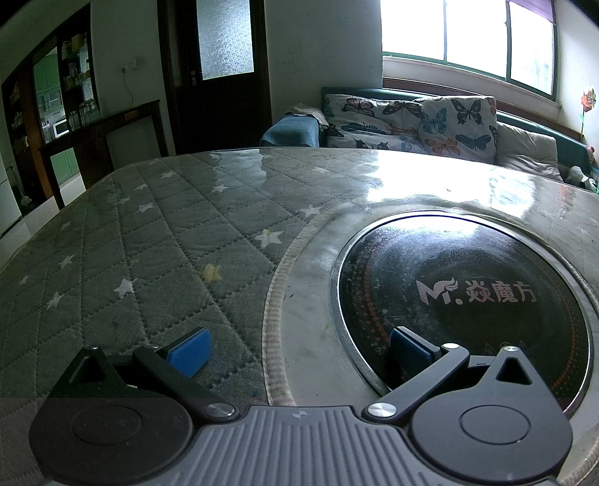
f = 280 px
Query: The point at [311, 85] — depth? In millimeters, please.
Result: 1642 millimeters
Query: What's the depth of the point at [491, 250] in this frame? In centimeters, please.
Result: 23.1 centimeters
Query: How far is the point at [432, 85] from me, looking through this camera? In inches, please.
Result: 66.7 inches
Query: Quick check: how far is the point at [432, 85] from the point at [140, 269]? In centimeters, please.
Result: 237.0 centimeters
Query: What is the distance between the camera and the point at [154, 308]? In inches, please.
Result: 7.4 inches
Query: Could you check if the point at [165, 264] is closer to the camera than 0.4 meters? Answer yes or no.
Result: yes
